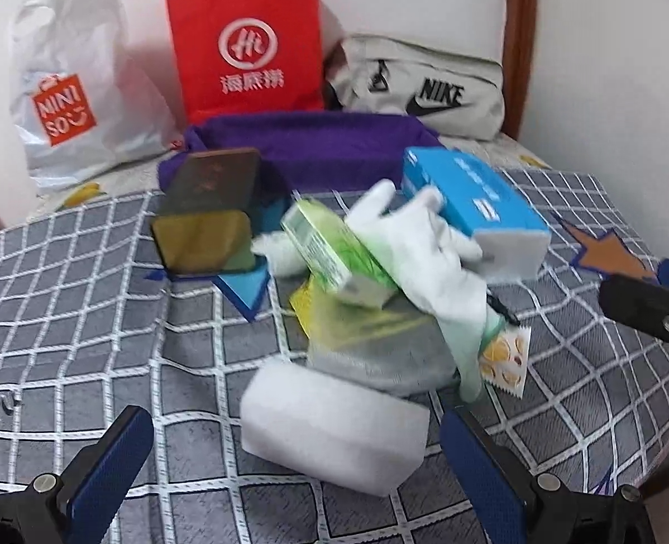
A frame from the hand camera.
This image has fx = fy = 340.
- the white foam block at (337, 426) range from camera: 13 cm.
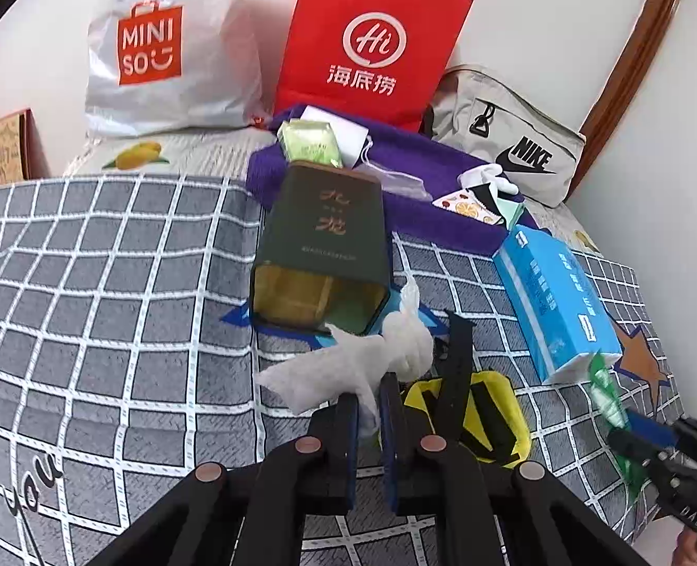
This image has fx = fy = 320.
- the dark green tin box at (323, 246) range from camera: 18 cm.
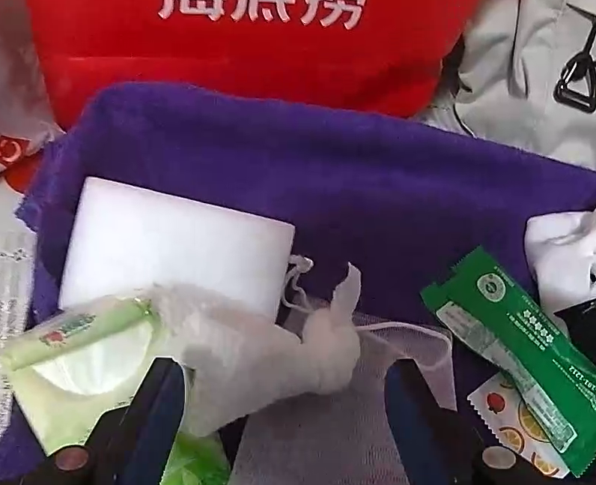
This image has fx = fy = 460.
- the purple towel at (293, 174) range from camera: 24 cm.
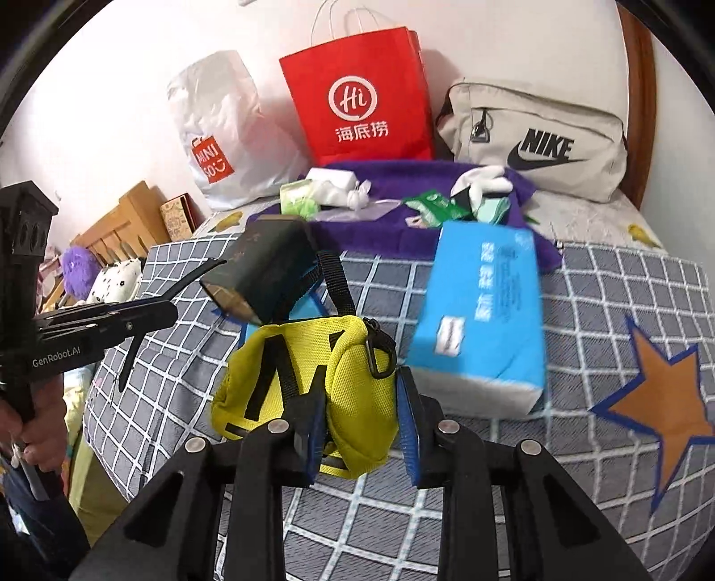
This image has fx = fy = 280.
- pixel (389, 352) range from camera: 12 cm.
